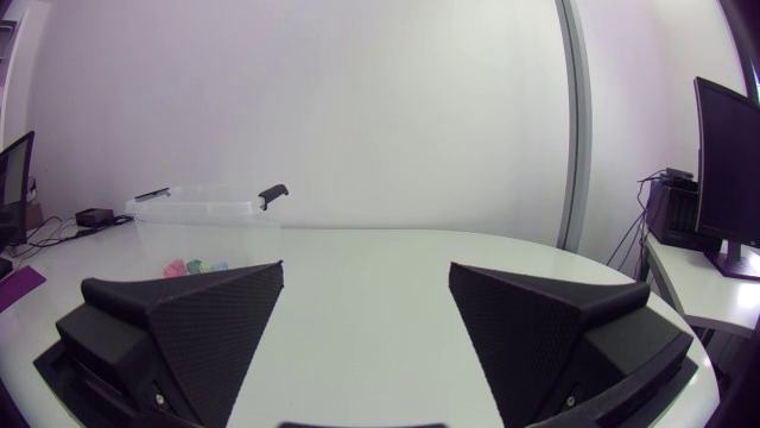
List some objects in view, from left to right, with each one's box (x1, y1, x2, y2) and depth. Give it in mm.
clear plastic storage box: [126, 184, 287, 277], 343 mm
pink object: [163, 259, 186, 278], 376 mm
green object: [186, 259, 202, 275], 371 mm

